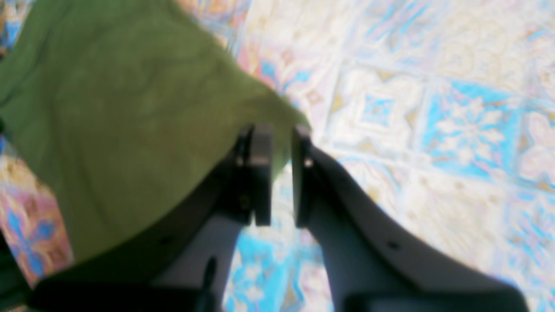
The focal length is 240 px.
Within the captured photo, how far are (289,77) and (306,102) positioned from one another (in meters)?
0.028

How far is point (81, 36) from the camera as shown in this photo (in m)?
0.192

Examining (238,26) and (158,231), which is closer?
(158,231)

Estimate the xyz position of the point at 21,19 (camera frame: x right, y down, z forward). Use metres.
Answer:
(-0.221, -0.119, 0.200)

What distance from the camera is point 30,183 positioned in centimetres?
19.8

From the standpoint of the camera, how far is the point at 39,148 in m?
0.189

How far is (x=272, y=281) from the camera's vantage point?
0.209 m

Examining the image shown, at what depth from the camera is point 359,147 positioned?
21.7 centimetres

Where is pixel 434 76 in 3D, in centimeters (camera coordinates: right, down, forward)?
(14.9, -7.6, 22.3)

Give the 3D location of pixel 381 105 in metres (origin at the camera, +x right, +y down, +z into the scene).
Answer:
(0.096, -0.047, 0.219)

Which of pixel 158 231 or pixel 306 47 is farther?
pixel 306 47

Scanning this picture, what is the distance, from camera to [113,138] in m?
0.191

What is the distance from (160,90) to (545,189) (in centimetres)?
36.6

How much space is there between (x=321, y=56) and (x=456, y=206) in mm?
188

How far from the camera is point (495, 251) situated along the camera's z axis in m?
0.218

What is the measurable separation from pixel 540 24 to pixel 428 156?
0.183 metres

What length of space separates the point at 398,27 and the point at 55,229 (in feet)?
1.164

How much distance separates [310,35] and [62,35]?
0.683 feet

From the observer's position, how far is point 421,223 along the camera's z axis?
21.6 cm

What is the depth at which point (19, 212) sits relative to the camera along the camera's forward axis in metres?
0.201
